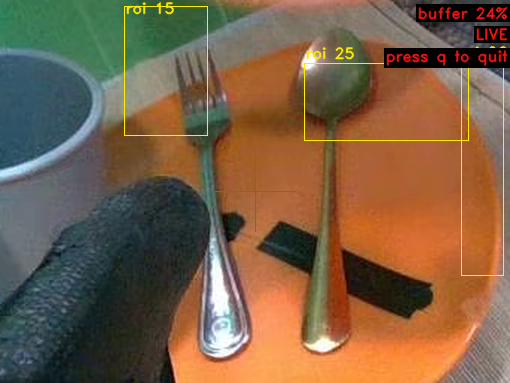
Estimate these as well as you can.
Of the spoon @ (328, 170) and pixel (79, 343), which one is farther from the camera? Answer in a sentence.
Of pixel (79, 343) and the spoon @ (328, 170), the more remote from the camera is the spoon @ (328, 170).
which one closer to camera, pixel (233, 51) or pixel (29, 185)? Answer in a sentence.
Between pixel (233, 51) and pixel (29, 185), the lens is nearest to pixel (29, 185).
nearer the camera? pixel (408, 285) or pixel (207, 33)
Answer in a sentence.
Of pixel (408, 285) and pixel (207, 33), nearest the camera position is pixel (408, 285).
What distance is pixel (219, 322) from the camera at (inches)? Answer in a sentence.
The camera sees pixel (219, 322) at a depth of 9 inches.
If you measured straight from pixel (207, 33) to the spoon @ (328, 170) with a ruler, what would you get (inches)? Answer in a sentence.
Measured in 3D, the distance from pixel (207, 33) to the spoon @ (328, 170) is 6 inches.
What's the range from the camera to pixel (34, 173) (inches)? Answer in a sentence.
Along the camera's viewing axis, pixel (34, 173) is 9 inches out.
